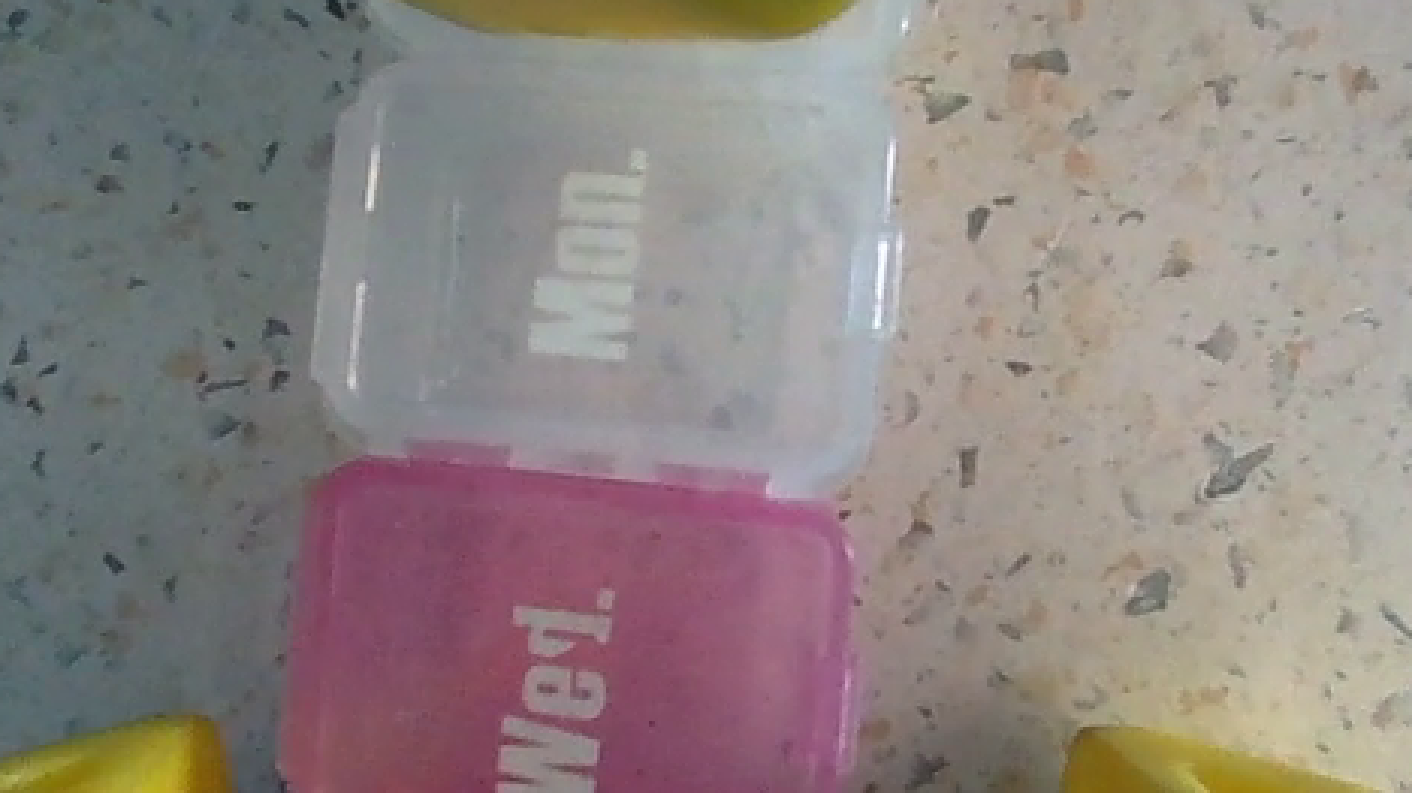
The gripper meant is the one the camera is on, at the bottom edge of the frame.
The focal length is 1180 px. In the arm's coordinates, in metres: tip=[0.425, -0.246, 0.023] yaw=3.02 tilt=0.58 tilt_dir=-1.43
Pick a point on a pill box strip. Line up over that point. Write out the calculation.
Pill box strip: pixel (580, 511)
Going straight down, the gripper lands at: (640, 788)
Offset right in the image ≈ -0.002 m
Offset up in the image ≈ 0.023 m
Image right, in the arm's axes = (cos(yaw), sin(yaw)) = (cos(3.02), sin(3.02)) = (-0.993, 0.121)
Image up, in the arm's axes = (-sin(yaw), cos(yaw)) = (-0.121, -0.993)
Move = offset right · image right + offset up · image up = -0.002 · (-0.993, 0.121) + 0.023 · (-0.121, -0.993) = (-0.001, -0.023) m
Goal = tip + move = (0.425, -0.246) + (-0.001, -0.023) = (0.424, -0.269) m
Distance to move = √((-0.001)² + (-0.023)²) = 0.023 m
Lined up before the move (within 0.02 m)? 0.023 ≥ 0.02, so no
